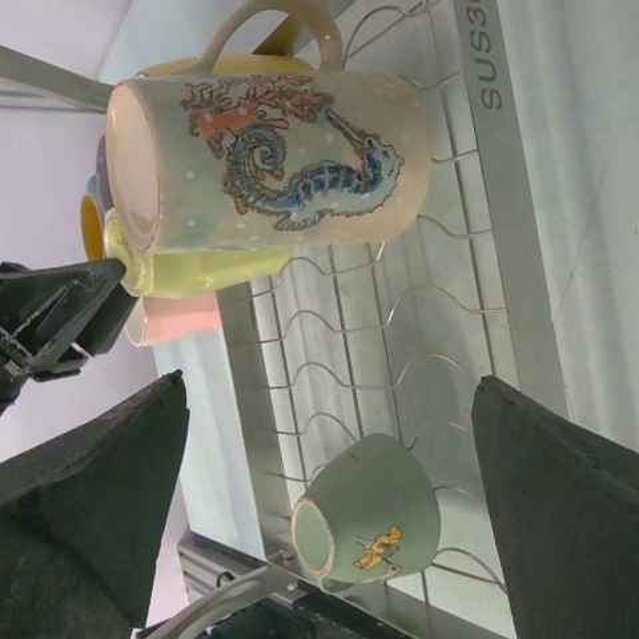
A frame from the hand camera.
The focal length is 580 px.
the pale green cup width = 87 millimetres
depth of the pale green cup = 313 millimetres
